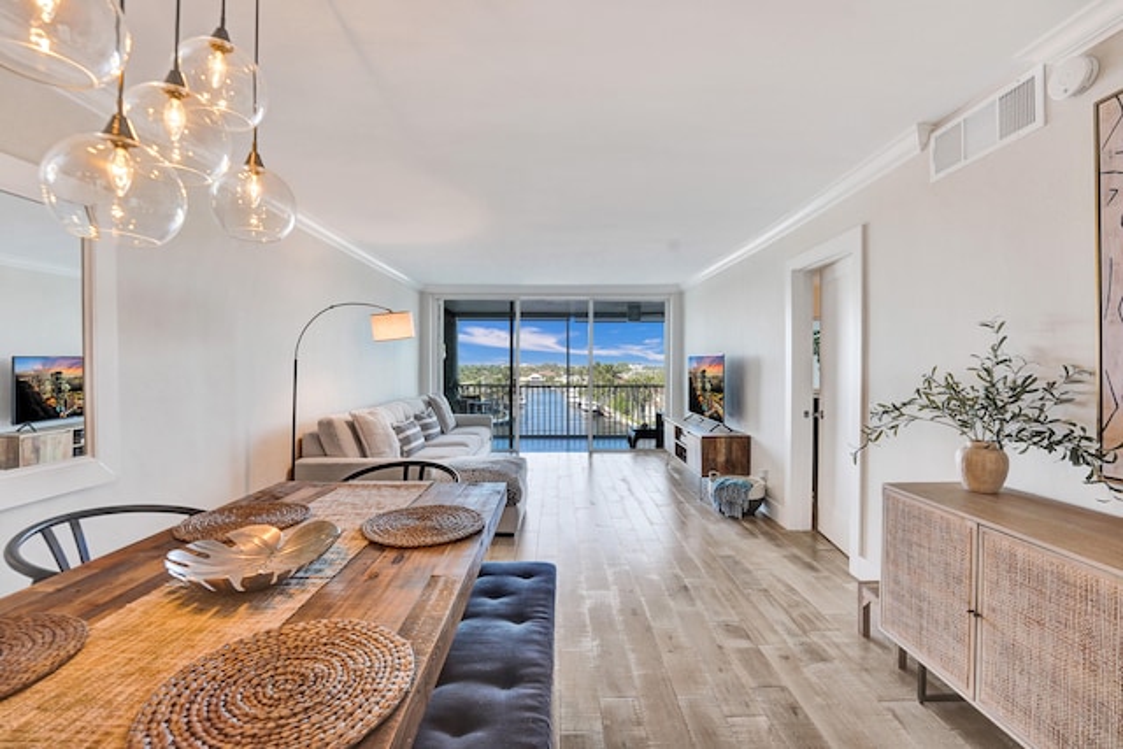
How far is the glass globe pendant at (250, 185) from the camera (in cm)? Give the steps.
Opposite edges: (255, 129), (266, 242)
Physical size: about 36.7 cm
Apparent size = sqrt((266 - 255)^2 + (242 - 129)^2) = 114 px
Focal length: about 510 px
Depth = focal length * physical size / apparent size = 510 * 36.7 / 114 = 164.2 cm
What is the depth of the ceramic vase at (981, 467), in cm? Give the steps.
Opposite edges: (983, 441), (984, 494)
Physical size: about 19.6 cm
Apparent size = sqrt((984 - 983)^2 + (494 - 441)^2) = 53 px
Depth = focal length * physical size / apparent size = 510 * 19.6 / 53 = 188.6 cm
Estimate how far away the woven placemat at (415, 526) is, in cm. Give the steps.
Opposite edges: (360, 531), (484, 519)
Physical size: about 36.9 cm
Apparent size = sqrt((484 - 360)^2 + (531 - 519)^2) = 125 px
Depth = focal length * physical size / apparent size = 510 * 36.9 / 125 = 150.6 cm
